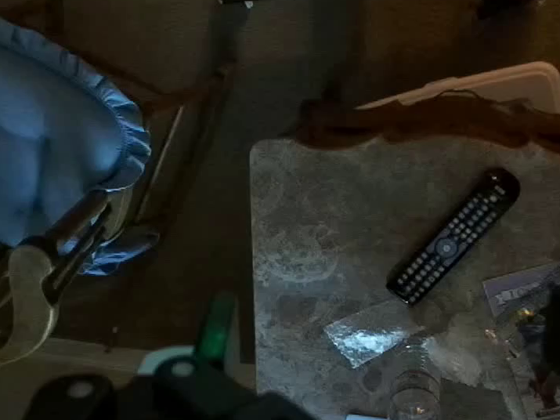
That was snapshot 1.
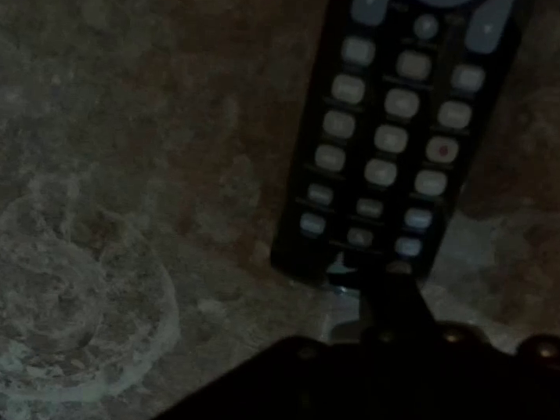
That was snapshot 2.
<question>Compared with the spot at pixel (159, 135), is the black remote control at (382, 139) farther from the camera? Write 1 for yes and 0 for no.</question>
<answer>0</answer>
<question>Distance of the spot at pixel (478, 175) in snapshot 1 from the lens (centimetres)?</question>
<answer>71.7 centimetres</answer>
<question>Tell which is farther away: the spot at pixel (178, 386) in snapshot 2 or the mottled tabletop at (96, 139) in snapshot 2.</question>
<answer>the spot at pixel (178, 386) in snapshot 2</answer>
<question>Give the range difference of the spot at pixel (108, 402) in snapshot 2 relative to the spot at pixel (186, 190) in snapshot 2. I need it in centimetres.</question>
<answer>5.0 centimetres</answer>
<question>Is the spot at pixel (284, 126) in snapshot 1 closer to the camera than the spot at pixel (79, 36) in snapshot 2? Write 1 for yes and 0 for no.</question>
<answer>0</answer>
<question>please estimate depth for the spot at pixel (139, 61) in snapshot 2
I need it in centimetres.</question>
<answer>18.5 centimetres</answer>
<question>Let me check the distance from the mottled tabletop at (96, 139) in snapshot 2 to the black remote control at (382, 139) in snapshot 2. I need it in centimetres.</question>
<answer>10.2 centimetres</answer>
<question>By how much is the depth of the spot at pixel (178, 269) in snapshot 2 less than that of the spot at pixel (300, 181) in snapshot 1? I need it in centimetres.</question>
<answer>57.0 centimetres</answer>
